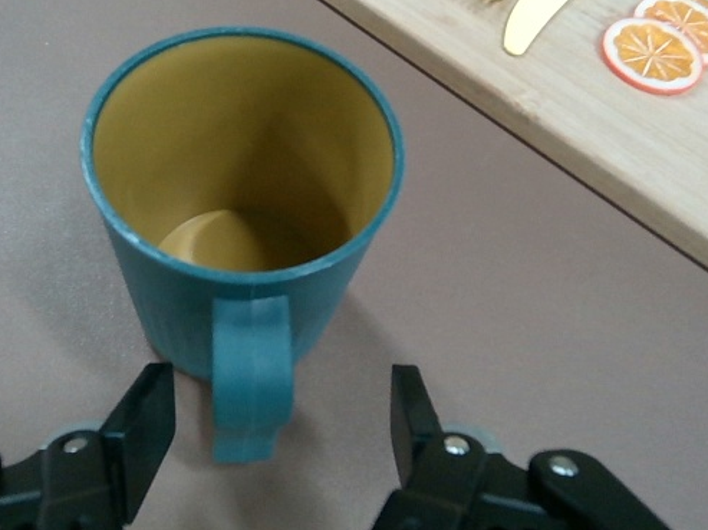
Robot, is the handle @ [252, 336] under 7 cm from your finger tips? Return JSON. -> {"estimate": true}
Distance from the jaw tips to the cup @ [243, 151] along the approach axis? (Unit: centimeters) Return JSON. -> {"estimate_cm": 4.3}
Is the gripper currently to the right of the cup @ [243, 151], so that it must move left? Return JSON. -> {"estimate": true}
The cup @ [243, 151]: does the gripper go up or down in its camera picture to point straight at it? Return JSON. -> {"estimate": "up"}
